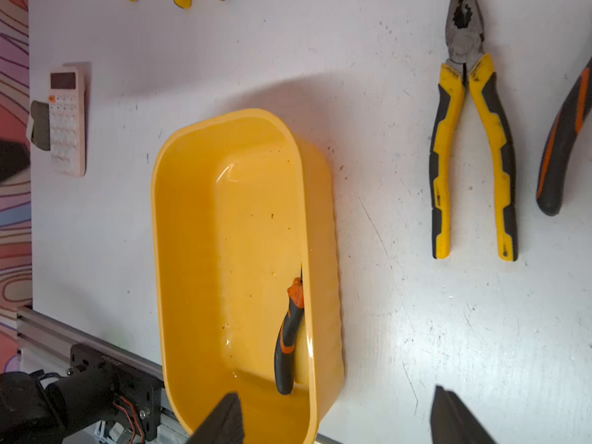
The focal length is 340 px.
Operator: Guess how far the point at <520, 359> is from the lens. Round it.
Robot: 20 centimetres
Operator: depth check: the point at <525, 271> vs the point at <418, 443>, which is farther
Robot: the point at <418, 443>
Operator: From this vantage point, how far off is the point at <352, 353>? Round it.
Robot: 28 centimetres
